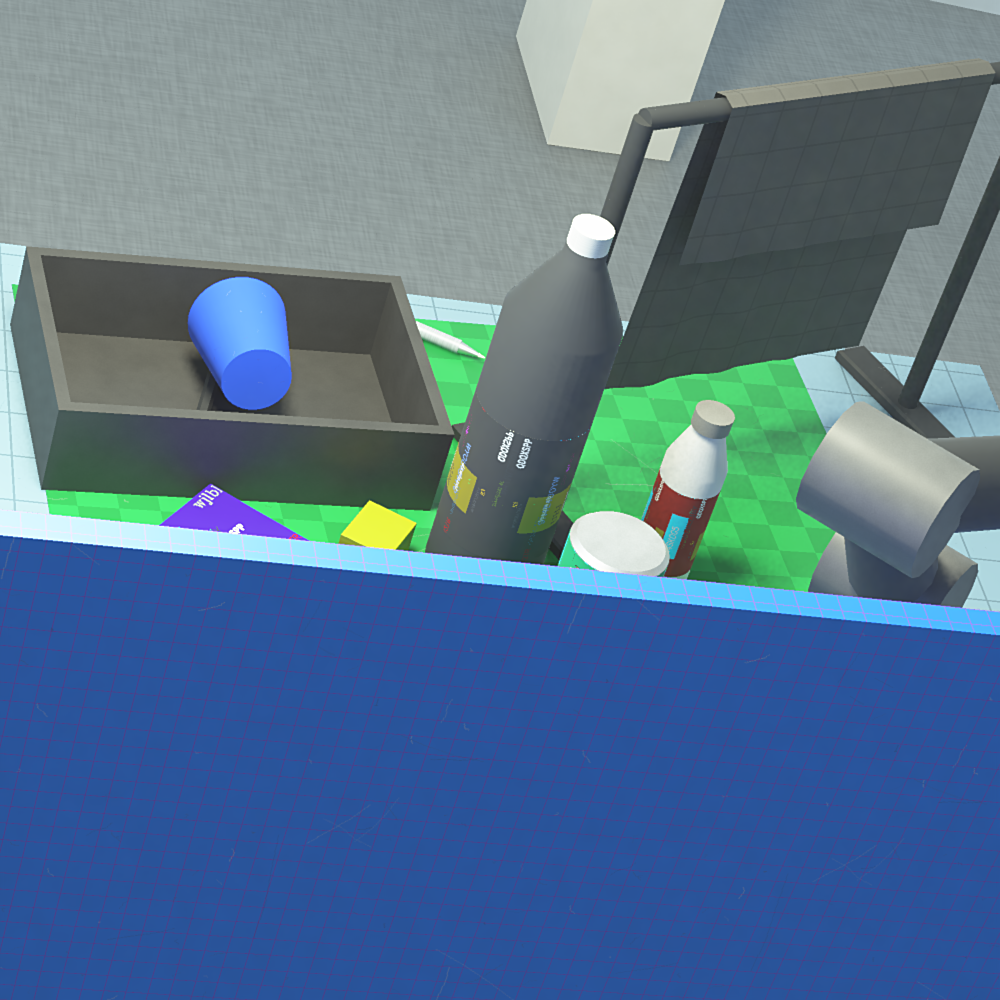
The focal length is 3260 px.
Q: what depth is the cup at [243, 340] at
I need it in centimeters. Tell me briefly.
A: The depth is 244 cm.
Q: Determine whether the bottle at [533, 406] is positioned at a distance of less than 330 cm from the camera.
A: Yes
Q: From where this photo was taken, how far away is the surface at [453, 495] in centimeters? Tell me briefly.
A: Maybe 238 cm.
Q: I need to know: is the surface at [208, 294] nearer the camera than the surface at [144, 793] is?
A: No
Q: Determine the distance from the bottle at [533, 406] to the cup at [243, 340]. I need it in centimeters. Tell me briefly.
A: Estimated: 26 cm.
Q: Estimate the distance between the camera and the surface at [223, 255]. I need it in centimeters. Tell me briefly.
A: It's about 393 cm away.
